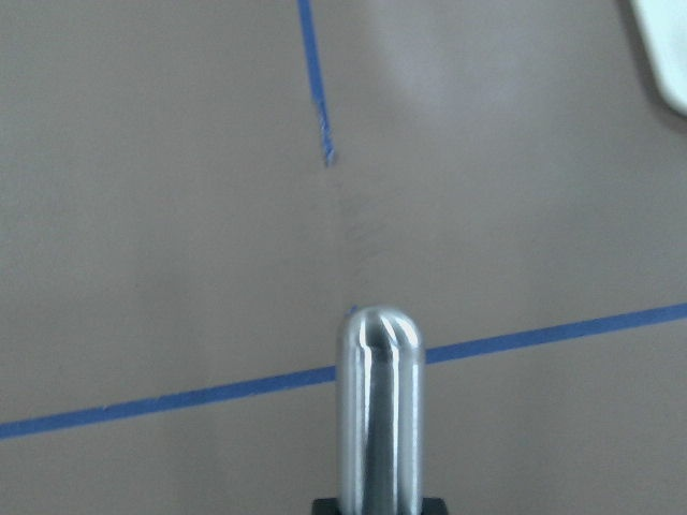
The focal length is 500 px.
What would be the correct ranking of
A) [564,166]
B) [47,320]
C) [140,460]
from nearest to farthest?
[140,460]
[47,320]
[564,166]

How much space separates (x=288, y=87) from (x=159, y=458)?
0.299 metres

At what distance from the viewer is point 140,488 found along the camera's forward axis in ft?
1.079

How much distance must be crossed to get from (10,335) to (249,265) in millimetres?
180

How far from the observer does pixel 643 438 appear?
0.339m

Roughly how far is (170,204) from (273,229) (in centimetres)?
8.5

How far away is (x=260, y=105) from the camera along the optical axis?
0.412 metres

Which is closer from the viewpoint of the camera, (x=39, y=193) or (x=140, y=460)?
(x=140, y=460)

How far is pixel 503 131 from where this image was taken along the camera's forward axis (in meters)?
0.406

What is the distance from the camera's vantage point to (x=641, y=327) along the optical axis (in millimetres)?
360

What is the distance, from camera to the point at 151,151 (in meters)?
0.404

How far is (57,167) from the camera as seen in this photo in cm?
40.2

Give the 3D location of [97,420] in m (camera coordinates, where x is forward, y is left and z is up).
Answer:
(0.343, 0.170, -0.110)

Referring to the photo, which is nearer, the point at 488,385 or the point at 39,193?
the point at 488,385

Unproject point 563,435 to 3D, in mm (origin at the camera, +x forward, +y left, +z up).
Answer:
(339, -149, -119)

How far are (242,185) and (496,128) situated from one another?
21.1 centimetres

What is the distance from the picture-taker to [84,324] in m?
0.365

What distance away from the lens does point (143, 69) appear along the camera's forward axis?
41.8 cm

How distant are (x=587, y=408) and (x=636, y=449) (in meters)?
0.040

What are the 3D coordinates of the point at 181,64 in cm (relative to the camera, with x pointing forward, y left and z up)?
(41.9, 13.6, 16.4)

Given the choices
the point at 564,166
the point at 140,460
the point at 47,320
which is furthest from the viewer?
the point at 564,166

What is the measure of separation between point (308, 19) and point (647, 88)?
28.8 cm
